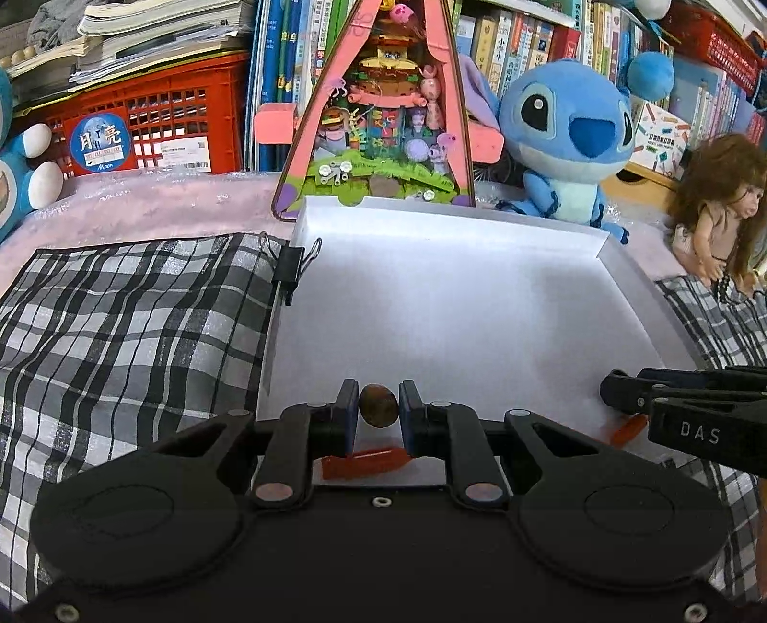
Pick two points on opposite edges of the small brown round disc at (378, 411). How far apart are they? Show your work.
Real size ≈ 1.9 cm
Edges: (378, 384), (378, 428)
Size in pixels = 428 - 384 = 44 px
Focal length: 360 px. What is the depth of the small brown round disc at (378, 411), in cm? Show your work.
Depth = focal length * real size / size in pixels = 360 * 1.9 / 44 = 15.5 cm
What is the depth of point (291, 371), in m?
0.183
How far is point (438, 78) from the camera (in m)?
0.236
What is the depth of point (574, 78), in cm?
23.9
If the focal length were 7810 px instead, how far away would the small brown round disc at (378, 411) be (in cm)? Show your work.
Depth = focal length * real size / size in pixels = 7810 * 1.9 / 44 = 337.2 cm
